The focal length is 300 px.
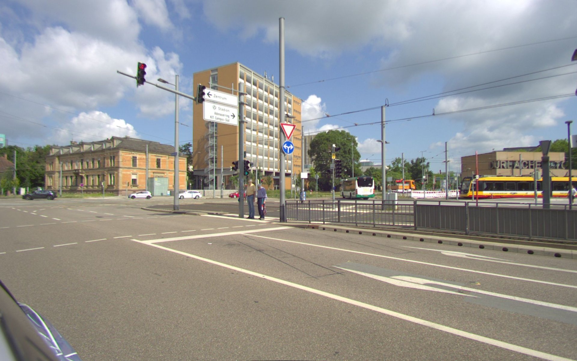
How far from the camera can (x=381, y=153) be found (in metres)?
21.5

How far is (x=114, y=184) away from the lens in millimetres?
69776

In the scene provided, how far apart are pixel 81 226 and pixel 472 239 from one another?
13065 millimetres

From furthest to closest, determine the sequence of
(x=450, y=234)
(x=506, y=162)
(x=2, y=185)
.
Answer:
(x=2, y=185) > (x=506, y=162) > (x=450, y=234)

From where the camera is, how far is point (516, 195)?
44509mm

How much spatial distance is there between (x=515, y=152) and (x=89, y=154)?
9291cm

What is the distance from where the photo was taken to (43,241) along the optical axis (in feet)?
27.2

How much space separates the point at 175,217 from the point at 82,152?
79.4m

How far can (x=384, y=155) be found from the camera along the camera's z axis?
21317 mm

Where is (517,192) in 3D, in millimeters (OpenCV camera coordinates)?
(34518, 1801, 44441)

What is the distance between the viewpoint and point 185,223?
516 inches

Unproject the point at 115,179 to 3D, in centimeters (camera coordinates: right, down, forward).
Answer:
(-3927, 1, 6985)

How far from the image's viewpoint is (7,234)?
9643 millimetres

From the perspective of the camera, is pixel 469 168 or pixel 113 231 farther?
pixel 469 168

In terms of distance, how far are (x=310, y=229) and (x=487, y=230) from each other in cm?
564

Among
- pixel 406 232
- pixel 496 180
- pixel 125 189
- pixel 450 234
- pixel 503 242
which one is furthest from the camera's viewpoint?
pixel 125 189

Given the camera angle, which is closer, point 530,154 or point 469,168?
point 530,154

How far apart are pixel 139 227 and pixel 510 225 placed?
11.7 metres

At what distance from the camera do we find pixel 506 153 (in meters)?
51.4

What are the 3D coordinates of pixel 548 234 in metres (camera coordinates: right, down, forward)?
(6.59, 1.32, 7.46)

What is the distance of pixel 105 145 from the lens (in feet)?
242

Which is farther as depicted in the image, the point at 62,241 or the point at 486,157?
the point at 486,157

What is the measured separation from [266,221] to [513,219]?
9.71 meters
